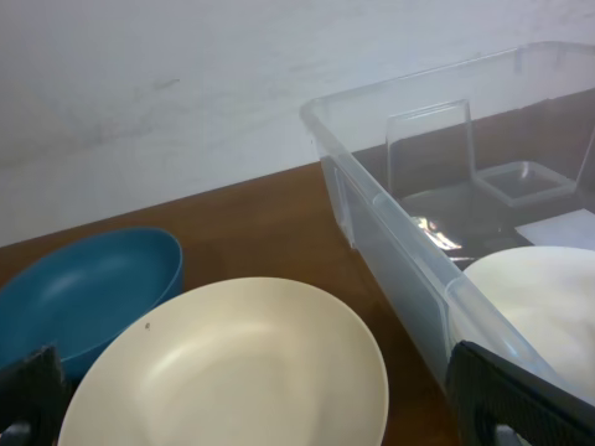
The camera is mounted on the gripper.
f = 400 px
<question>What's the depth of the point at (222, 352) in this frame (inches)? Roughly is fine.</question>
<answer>~13 inches.</answer>
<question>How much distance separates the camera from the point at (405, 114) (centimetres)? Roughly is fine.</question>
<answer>~45 centimetres.</answer>
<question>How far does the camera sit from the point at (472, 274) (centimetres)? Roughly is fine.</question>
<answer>~26 centimetres.</answer>
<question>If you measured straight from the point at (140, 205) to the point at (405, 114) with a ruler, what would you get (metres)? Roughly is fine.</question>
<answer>~0.40 metres.</answer>
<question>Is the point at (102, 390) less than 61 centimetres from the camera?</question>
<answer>Yes.</answer>
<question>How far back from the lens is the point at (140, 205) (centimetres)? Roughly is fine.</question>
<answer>~60 centimetres.</answer>
